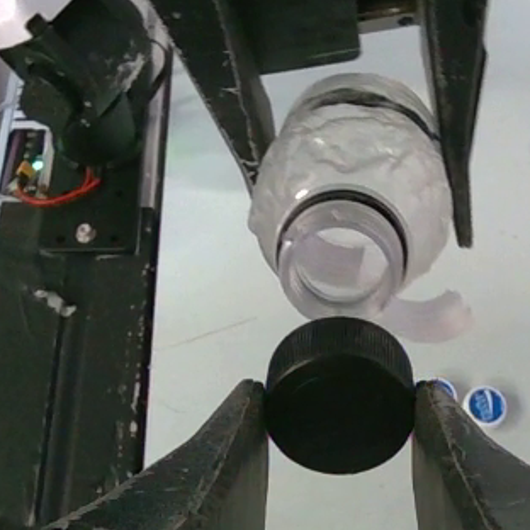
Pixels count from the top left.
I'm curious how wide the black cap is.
Roughly 28 mm.
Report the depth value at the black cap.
Estimated at 136 mm.
